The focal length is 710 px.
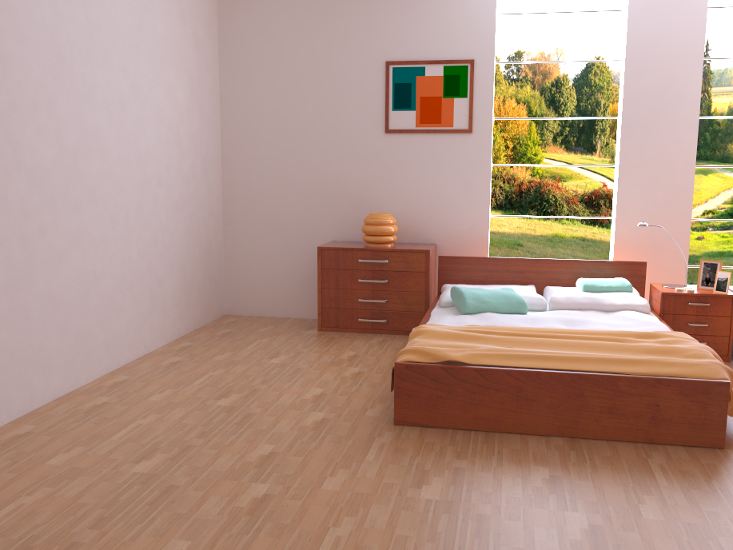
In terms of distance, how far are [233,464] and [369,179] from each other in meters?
2.99

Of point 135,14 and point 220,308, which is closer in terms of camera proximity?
point 135,14

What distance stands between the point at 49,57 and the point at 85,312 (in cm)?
131

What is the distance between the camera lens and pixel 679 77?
15.9ft

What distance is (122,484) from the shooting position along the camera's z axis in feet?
8.66

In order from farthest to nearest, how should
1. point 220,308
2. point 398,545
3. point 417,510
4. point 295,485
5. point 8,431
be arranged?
point 220,308
point 8,431
point 295,485
point 417,510
point 398,545

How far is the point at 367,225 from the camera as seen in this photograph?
5120mm

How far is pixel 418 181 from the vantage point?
530 centimetres

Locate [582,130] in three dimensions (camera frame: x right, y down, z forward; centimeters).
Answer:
(213, -143, 699)

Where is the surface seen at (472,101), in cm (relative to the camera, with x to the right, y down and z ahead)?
(76, -126, 513)

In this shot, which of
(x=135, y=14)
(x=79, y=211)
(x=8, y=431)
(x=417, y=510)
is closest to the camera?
(x=417, y=510)

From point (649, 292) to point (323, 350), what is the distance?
7.85 ft

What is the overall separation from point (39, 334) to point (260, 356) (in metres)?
1.38

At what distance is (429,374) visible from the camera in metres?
3.19

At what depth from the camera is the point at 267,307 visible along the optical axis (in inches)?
224

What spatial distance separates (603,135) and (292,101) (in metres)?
3.29

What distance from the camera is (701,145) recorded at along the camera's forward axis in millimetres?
6677

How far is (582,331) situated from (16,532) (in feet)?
8.80

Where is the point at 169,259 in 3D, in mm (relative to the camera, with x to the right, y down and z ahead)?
(-1324, -104, 4776)

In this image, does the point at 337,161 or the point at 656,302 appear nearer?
the point at 656,302

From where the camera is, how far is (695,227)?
6.79 m

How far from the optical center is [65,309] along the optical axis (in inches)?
145

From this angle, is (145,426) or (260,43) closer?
(145,426)
